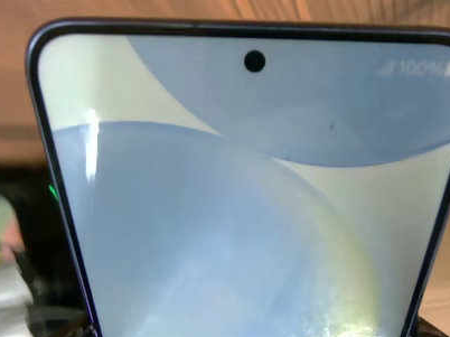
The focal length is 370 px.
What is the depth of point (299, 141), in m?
0.06
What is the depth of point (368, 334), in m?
0.08
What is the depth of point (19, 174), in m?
0.42
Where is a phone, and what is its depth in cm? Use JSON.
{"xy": [258, 143], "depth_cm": 6.3}
